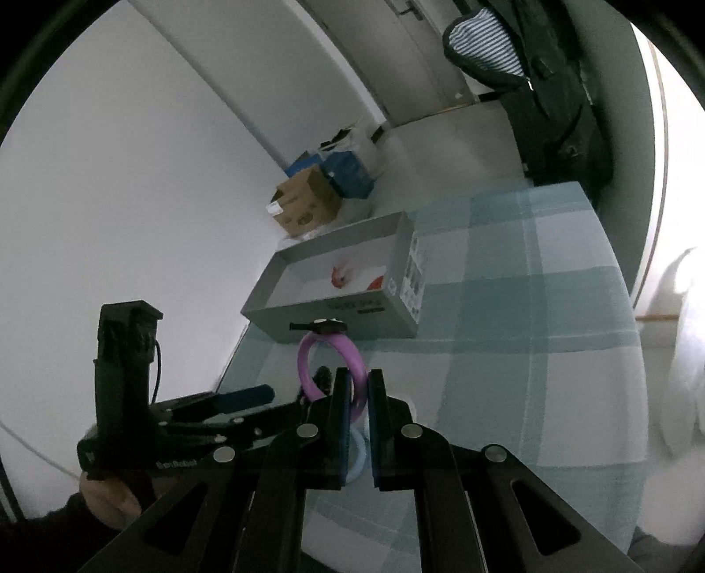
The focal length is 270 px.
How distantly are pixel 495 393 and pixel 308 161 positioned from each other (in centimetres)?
133.7

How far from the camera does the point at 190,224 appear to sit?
35.94 inches

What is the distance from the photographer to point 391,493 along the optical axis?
0.486ft

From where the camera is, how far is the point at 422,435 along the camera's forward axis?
0.240ft

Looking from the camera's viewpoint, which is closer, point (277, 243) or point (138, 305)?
point (138, 305)

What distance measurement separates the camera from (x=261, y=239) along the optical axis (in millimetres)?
1188

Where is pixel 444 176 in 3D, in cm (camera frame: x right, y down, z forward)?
(41.5, -63.8, 117.8)

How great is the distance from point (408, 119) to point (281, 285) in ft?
8.034

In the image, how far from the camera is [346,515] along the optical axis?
5.91 inches

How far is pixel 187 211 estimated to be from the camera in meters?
0.898

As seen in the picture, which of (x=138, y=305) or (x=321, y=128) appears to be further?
(x=321, y=128)

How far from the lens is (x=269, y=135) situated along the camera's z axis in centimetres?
121.3

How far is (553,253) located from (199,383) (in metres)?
1.167

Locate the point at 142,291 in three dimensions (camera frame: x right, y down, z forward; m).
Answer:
(-0.799, -0.055, 0.762)

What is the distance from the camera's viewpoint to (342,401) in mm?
95

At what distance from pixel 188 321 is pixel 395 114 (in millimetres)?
2348

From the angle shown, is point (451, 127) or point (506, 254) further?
point (451, 127)

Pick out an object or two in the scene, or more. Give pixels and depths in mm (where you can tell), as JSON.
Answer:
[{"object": "purple bracelet", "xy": [328, 368]}, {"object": "grey box", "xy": [334, 282], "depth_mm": 311}]
